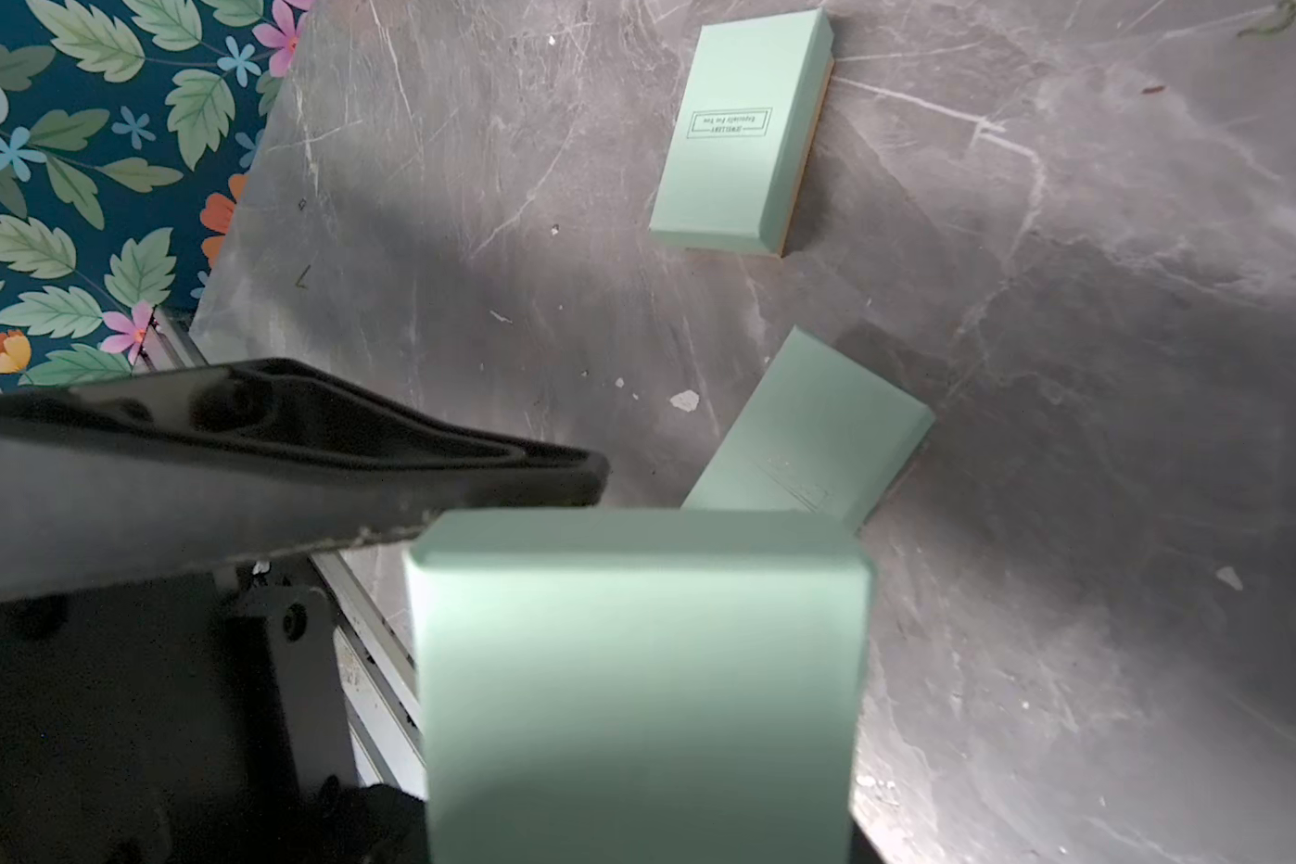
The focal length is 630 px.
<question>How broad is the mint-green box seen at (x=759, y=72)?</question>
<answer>approximately 5.2 centimeters</answer>
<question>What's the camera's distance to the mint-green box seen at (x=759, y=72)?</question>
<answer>approximately 23.2 centimeters</answer>
